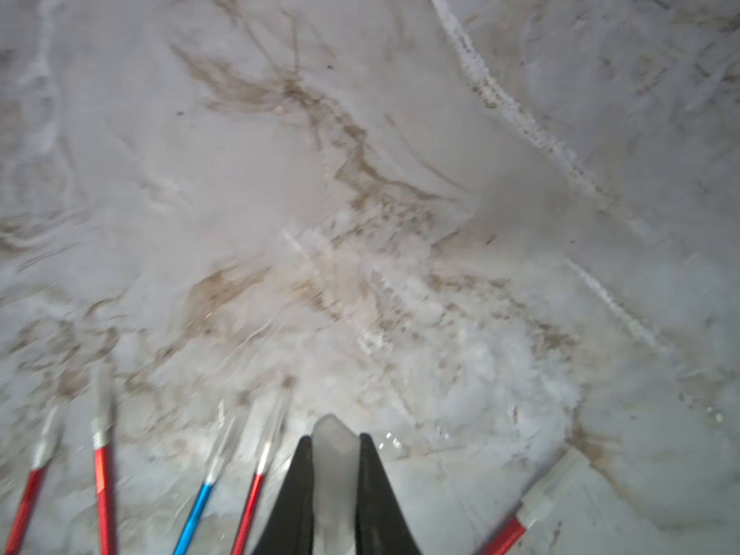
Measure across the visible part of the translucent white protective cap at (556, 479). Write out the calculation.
Real span ≈ 4.9 cm
Opposite edges: (520, 523), (580, 451)
Span in pixels = √((580 - 520)² + (523 - 451)²) = 94 px
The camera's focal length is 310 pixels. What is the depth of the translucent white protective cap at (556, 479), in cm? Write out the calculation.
Depth = focal length × real span / span in pixels = 310 × 4.9 / 94 = 16.2 cm
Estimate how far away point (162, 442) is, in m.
0.209
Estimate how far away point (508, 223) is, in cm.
17.3
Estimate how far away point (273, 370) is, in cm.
19.5
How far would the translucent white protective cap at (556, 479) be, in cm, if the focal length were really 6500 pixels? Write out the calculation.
Depth = focal length × real span / span in pixels = 6500 × 4.9 / 94 = 338.8 cm
